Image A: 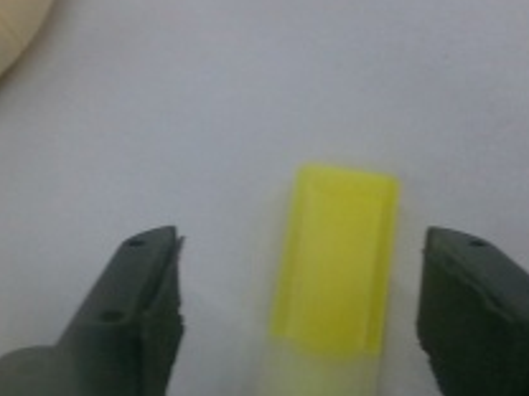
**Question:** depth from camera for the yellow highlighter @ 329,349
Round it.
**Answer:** 5 inches.

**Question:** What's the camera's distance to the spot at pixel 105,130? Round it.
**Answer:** 6 inches.

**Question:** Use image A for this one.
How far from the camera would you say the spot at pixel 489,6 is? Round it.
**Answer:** 6 inches.

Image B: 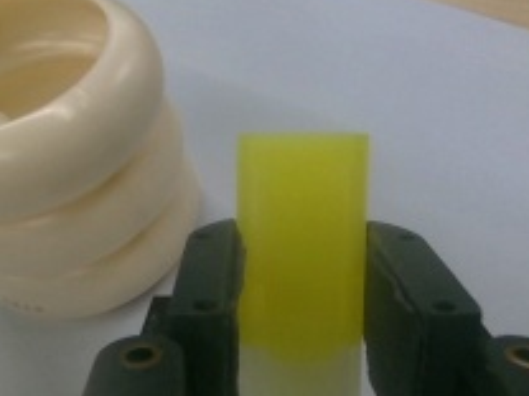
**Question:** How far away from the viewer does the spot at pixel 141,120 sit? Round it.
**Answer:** 7 inches.

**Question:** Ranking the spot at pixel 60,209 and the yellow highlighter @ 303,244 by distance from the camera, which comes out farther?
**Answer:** The spot at pixel 60,209.

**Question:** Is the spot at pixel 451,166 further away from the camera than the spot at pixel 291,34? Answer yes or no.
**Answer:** No.

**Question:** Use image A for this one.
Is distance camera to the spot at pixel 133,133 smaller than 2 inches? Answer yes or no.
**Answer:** No.

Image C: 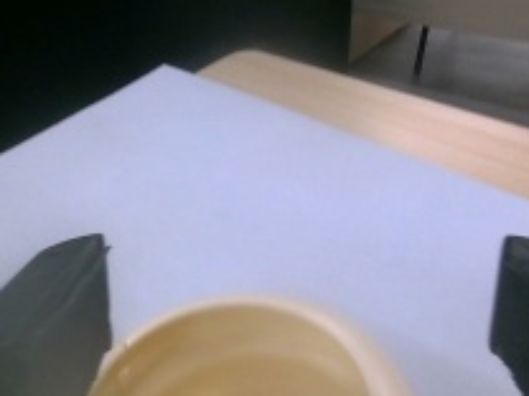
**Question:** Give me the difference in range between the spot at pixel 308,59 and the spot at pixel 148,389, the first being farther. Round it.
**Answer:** 43 inches.

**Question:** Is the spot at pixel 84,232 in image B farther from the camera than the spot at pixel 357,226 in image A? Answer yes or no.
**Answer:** Yes.

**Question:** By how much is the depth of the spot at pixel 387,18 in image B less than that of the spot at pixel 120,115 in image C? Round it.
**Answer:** 6 inches.

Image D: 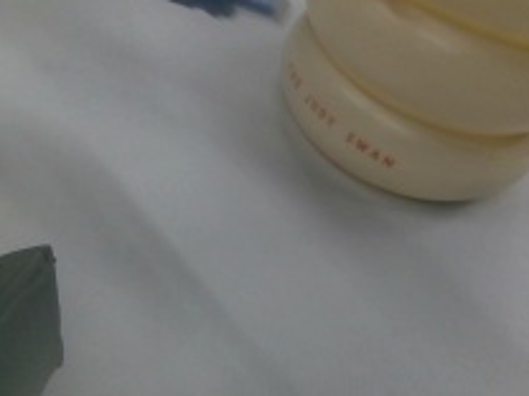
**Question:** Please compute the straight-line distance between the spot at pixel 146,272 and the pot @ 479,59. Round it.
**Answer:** 4 inches.

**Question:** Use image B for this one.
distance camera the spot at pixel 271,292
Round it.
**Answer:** 4 inches.

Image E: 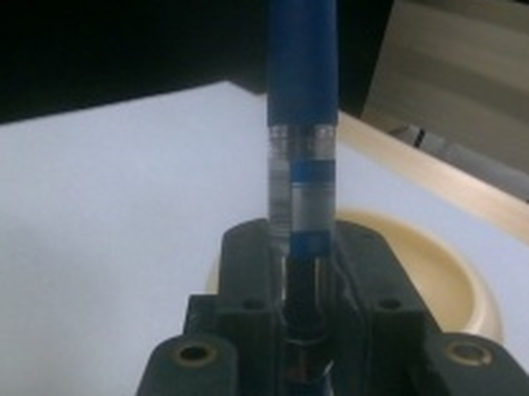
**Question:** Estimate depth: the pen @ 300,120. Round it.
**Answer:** 4 inches.

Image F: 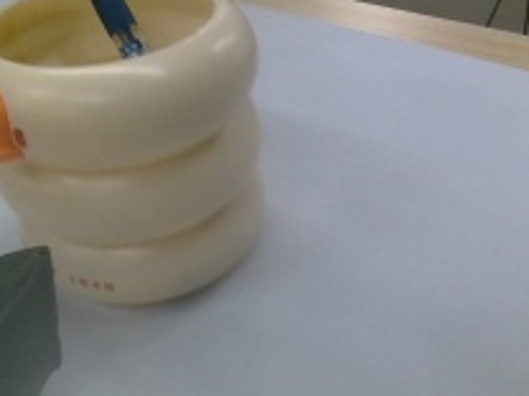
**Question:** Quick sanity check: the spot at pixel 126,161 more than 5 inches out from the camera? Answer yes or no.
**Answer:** Yes.

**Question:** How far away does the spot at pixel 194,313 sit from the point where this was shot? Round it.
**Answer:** 8 inches.

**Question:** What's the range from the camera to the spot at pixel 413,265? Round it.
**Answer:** 9 inches.

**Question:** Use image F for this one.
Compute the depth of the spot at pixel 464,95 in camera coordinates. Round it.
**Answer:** 13 inches.

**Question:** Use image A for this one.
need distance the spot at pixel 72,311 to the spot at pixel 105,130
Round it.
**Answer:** 2 inches.

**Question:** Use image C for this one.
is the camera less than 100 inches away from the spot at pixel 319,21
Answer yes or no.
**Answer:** Yes.

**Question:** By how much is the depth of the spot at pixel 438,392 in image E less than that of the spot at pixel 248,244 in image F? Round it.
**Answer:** 6 inches.

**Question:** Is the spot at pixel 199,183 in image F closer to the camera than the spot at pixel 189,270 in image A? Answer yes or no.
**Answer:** No.

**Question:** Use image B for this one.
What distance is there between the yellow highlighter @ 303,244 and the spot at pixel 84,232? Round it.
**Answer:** 5 inches.

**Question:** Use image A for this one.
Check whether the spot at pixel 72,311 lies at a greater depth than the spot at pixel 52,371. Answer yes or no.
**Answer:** Yes.

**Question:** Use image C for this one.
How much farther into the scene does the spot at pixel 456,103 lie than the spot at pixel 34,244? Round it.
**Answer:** 52 inches.

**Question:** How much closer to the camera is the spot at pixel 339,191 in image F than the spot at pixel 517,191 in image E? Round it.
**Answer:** 64 inches.

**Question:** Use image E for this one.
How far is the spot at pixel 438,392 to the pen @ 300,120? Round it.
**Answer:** 2 inches.

